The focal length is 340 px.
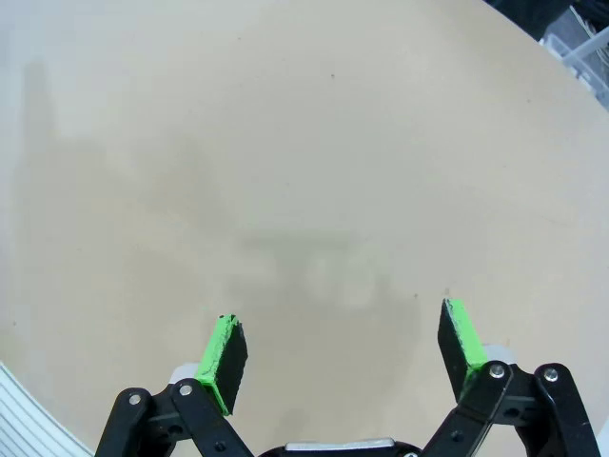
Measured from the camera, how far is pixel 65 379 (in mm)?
237

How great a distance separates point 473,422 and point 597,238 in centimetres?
35.7

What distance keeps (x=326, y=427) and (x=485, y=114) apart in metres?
0.310

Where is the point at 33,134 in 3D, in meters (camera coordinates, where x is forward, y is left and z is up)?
(0.247, 0.261, 0.096)

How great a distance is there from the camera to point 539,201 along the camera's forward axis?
0.278 metres

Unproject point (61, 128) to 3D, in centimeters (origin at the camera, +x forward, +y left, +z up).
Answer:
(25.0, 22.4, 9.8)

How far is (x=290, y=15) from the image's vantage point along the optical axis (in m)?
0.274

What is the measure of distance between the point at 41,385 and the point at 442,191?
0.406 meters

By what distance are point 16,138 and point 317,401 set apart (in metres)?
0.373

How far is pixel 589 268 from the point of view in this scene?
0.278 m

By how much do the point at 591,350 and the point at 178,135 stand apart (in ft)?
1.539

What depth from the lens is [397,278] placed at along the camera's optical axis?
263mm

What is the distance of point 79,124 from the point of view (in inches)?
9.91

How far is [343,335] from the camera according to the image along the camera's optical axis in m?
0.256

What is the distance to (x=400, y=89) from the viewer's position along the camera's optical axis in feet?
0.904

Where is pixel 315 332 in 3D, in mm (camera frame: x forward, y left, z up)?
(255, -8, -74)

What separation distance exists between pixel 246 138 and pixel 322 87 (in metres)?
0.077

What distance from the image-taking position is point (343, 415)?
0.251 meters
